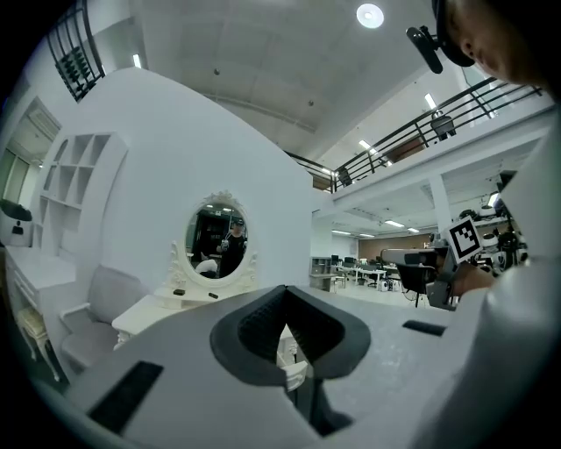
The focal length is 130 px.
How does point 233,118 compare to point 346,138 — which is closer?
point 233,118

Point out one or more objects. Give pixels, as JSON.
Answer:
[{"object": "mirror", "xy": [219, 245]}]

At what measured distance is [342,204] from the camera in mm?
3309

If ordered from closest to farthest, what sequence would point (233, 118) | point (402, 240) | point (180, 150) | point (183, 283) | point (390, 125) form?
point (183, 283) < point (180, 150) < point (233, 118) < point (390, 125) < point (402, 240)

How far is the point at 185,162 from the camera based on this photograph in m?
0.868

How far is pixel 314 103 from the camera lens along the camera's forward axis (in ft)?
11.325

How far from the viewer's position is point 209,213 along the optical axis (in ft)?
3.014

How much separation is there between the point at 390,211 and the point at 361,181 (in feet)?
6.659

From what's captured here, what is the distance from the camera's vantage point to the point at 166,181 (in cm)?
78.6

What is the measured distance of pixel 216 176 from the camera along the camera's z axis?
37.76 inches

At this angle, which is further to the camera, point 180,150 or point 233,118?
point 233,118

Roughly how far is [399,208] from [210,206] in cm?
462.3

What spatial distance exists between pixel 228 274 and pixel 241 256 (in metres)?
0.164

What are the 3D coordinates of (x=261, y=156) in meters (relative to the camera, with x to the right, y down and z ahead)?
(-0.202, -0.625, 1.169)

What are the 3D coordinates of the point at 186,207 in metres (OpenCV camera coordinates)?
(-0.698, -0.108, 0.829)

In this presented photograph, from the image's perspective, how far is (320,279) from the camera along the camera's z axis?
4003mm

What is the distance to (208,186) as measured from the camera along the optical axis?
0.919m

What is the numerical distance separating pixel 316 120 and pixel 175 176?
5.157 m
